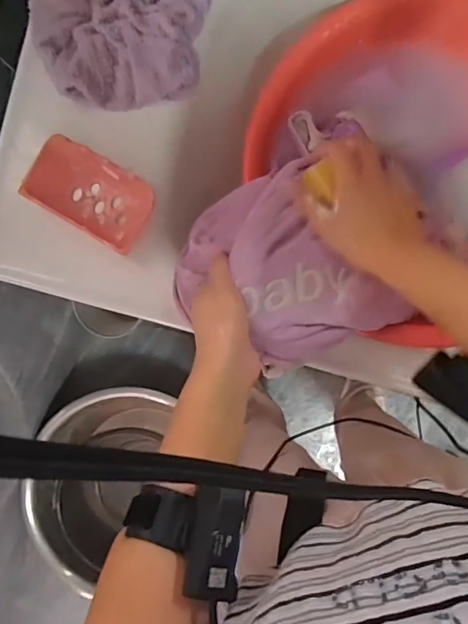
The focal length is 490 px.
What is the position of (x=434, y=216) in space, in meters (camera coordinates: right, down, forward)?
(0.221, -0.106, 0.542)

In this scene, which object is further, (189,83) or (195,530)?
(189,83)

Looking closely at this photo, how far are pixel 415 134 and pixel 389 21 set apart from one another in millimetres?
125

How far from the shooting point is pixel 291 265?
1.416 feet

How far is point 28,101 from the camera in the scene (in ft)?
1.735

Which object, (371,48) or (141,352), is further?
(141,352)

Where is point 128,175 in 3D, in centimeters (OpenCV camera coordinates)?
(-10.6, -13.7, 49.3)

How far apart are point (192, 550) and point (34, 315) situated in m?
0.938

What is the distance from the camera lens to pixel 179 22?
1.542 ft

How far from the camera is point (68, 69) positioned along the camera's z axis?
482 mm

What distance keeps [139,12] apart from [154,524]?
454 millimetres

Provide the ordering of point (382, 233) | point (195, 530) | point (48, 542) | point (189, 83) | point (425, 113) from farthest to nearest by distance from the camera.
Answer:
1. point (48, 542)
2. point (425, 113)
3. point (189, 83)
4. point (382, 233)
5. point (195, 530)

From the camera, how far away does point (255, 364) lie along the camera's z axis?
404 millimetres

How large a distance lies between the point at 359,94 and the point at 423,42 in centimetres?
8.3

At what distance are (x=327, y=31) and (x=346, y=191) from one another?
0.668 feet

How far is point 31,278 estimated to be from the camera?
0.521m

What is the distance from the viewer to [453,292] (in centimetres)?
35.9

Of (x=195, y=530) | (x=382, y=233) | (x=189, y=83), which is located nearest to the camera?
(x=195, y=530)

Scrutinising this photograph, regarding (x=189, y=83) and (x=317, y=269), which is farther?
(x=189, y=83)

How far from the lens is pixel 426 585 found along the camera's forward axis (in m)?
0.227

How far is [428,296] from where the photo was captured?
1.216ft

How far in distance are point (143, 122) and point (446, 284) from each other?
1.224 feet

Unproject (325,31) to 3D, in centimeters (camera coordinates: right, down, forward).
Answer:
(9.5, -28.8, 50.5)
